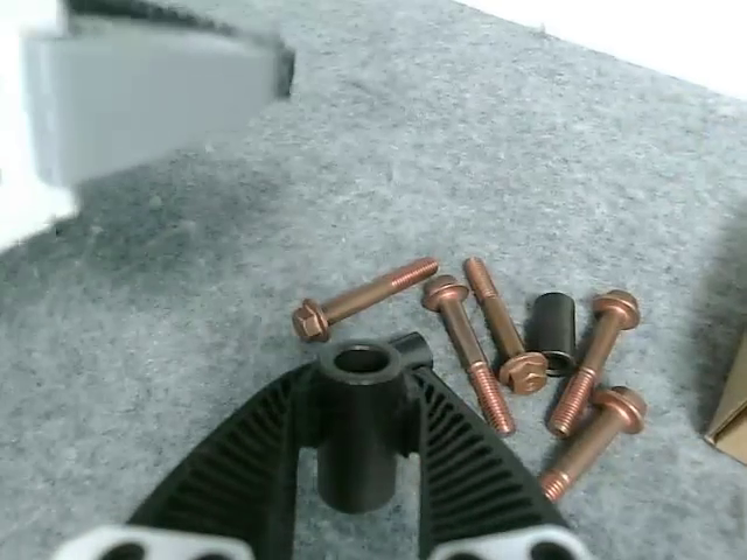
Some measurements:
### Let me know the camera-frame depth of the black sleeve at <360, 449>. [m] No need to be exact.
I'd say 0.12 m.

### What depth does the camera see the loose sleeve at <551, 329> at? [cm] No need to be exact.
Approximately 22 cm.

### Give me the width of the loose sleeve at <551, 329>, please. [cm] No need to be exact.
That'd be about 2 cm.

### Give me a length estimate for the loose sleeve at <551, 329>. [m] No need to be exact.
That's around 0.04 m.

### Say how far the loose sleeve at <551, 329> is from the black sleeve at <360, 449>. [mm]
Best guess: 127 mm.

